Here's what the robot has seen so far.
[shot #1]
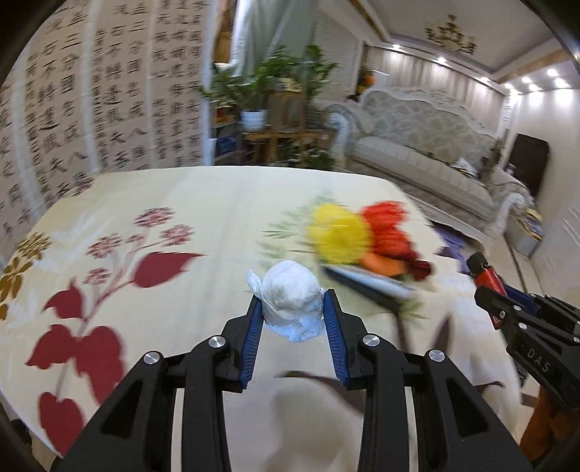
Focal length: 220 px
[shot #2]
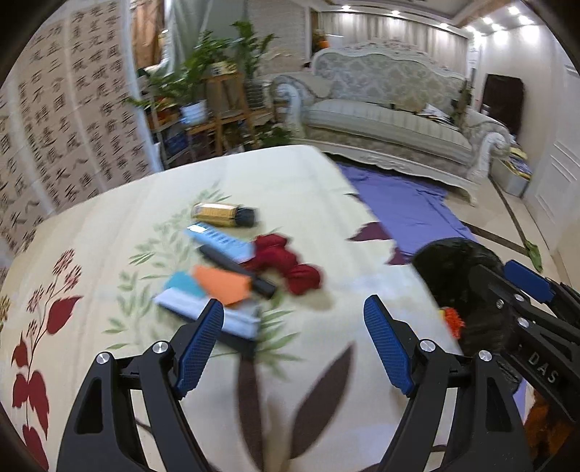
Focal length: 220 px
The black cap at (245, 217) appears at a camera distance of 0.2m.
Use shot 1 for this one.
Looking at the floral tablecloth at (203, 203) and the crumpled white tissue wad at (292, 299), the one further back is the floral tablecloth.
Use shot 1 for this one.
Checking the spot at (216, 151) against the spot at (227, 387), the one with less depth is the spot at (227, 387).
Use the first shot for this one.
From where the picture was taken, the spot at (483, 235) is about 1.3m away.
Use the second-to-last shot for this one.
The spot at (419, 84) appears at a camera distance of 3.7m.
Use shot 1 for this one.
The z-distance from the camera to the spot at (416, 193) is 1.5m.
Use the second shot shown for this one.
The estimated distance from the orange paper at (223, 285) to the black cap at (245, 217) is 0.1m.
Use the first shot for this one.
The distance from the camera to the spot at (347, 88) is 3.5m.
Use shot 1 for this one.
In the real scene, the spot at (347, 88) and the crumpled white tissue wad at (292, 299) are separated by 4.7m, point to point.
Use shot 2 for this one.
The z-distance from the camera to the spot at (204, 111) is 1.1m.
